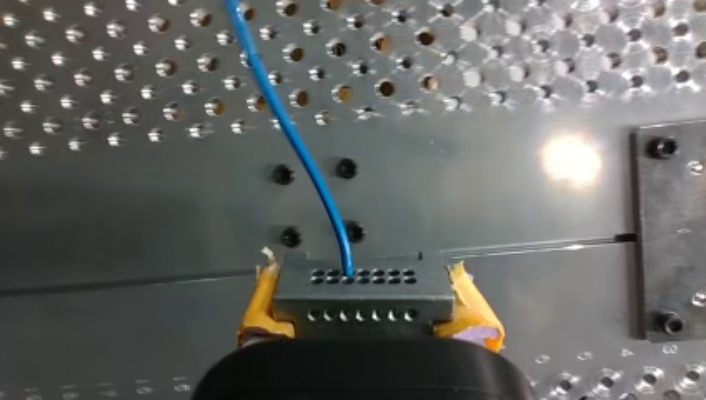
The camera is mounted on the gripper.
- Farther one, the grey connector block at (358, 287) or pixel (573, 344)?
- Pixel (573, 344).
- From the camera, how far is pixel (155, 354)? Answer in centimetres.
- 25.3 cm.
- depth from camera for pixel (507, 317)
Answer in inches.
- 9.4 in.
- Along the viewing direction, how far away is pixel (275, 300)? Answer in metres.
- 0.123 m.
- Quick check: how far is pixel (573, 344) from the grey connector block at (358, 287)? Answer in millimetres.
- 160 mm.
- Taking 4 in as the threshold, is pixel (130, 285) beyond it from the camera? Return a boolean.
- True
